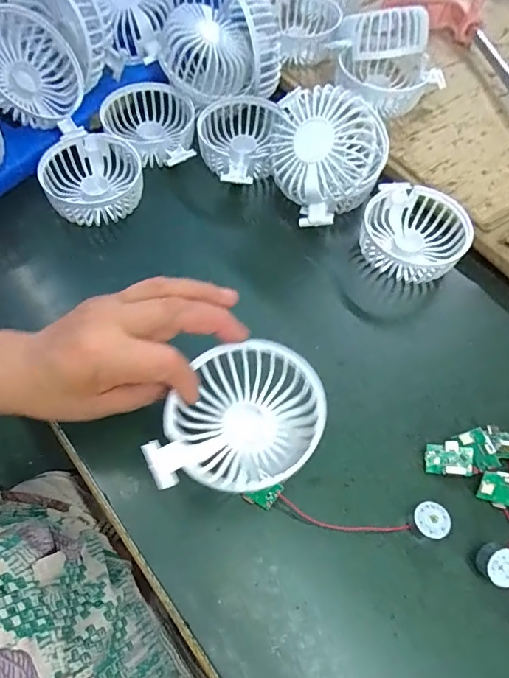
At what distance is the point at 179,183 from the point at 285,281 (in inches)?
5.38

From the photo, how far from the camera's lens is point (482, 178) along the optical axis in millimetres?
452

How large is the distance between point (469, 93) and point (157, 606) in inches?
24.01

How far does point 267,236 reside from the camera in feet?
1.441

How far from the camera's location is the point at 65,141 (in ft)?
1.386

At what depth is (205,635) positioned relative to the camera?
0.243m

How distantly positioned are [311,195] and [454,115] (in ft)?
0.665

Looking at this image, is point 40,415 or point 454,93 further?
point 454,93

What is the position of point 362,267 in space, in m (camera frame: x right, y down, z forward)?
(0.095, -0.060, 0.422)

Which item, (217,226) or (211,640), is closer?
(211,640)

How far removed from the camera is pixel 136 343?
0.779ft

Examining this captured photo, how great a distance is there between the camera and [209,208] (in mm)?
437

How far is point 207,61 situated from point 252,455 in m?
0.388

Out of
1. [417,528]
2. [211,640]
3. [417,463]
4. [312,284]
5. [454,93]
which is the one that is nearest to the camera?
[211,640]

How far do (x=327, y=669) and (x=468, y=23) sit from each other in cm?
64.7

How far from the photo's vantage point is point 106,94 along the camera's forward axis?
46.6cm

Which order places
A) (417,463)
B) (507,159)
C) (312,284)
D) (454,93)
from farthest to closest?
(454,93)
(507,159)
(312,284)
(417,463)

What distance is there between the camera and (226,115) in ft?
1.625

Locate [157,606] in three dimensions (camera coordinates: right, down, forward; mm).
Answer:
(-95, 263, 389)

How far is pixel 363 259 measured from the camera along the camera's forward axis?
422 mm

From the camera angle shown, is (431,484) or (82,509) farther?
(82,509)

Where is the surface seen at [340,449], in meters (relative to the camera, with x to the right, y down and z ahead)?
(0.062, 0.084, 0.320)

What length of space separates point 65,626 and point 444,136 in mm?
538
